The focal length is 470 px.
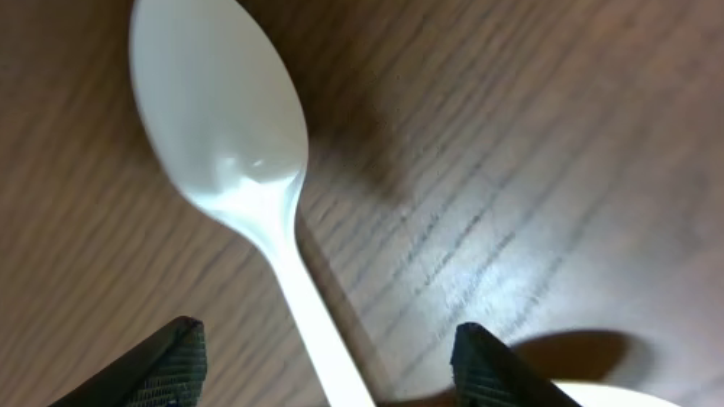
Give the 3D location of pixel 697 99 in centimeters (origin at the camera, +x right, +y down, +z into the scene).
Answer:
(7.7, -2.4, 11.3)

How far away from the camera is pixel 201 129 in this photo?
10.8cm

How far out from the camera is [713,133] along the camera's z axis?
11.7 cm

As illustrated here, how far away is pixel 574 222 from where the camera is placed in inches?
4.90

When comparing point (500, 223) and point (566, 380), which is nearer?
point (500, 223)

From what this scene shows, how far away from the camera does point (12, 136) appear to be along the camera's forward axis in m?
0.110

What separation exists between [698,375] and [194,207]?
0.495ft

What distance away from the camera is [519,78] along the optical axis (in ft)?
0.360

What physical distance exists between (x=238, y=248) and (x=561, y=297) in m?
0.089

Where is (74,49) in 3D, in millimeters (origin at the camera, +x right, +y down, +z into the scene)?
(-67, -36, 103)

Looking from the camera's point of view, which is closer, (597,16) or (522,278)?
(597,16)

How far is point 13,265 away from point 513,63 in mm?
142

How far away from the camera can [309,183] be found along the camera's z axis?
0.118 m

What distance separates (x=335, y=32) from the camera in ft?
0.342

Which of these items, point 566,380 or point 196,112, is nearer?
point 196,112

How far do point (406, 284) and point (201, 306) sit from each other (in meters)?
0.058

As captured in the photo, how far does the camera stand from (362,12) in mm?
103

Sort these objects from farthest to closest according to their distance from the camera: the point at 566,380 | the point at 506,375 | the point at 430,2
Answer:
1. the point at 566,380
2. the point at 430,2
3. the point at 506,375

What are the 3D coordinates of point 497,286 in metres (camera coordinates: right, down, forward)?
(0.036, 0.022, 0.131)

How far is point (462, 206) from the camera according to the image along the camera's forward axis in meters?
0.122

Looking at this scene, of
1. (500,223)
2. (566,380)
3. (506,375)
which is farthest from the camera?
(566,380)

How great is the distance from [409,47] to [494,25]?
0.019m

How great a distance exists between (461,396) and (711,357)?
0.307 ft
